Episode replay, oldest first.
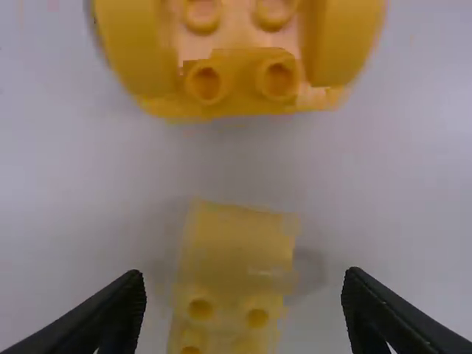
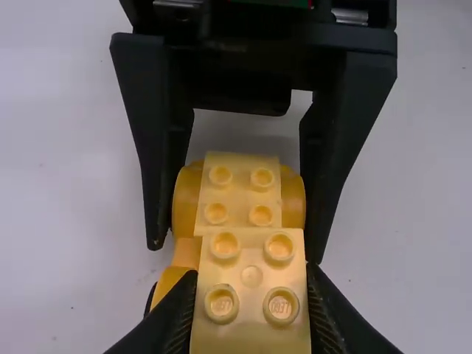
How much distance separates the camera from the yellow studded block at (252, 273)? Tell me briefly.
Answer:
The camera is 85 mm from the yellow studded block at (252, 273).
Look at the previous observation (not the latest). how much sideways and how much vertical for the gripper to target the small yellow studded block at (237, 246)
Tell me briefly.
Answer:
Shift it 2 mm left and 14 mm up.
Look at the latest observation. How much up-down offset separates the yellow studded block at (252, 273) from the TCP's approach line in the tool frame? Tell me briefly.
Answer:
The yellow studded block at (252, 273) is 10 mm up.
